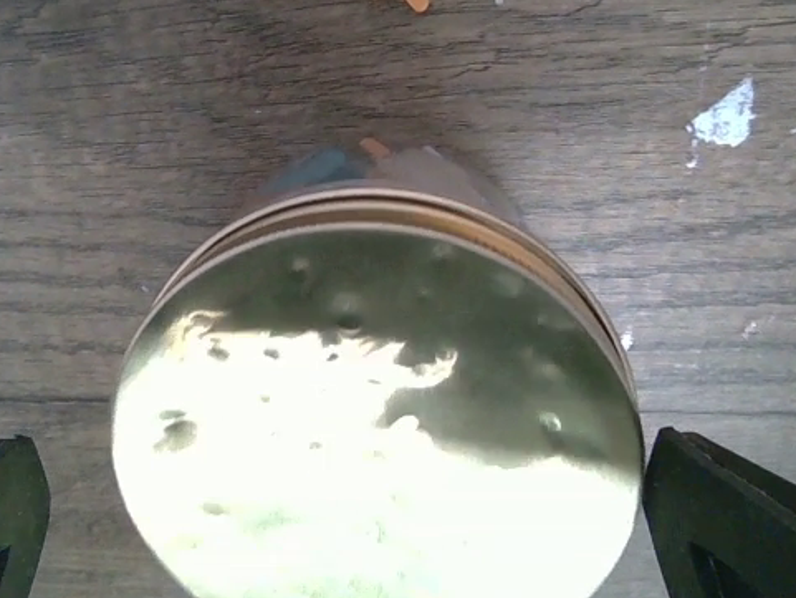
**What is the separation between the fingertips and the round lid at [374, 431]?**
0.7 cm, roughly.

